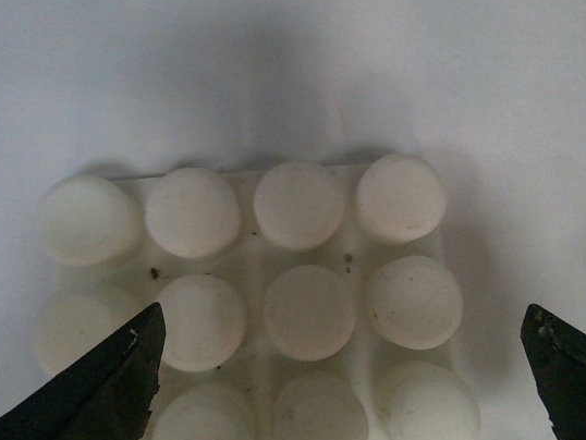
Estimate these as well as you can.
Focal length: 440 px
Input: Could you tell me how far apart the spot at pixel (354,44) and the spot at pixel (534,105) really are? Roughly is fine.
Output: About 3 inches
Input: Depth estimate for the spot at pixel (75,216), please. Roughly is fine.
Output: About 5 inches
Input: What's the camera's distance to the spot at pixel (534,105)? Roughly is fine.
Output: About 6 inches
